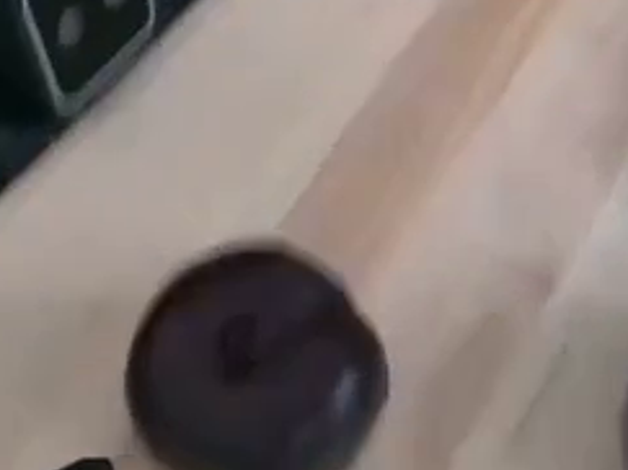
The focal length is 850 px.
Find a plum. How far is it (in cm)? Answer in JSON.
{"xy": [259, 375], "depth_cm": 16.4}
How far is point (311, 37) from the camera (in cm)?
26.3
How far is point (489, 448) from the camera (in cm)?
21.4
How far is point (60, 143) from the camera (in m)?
0.236
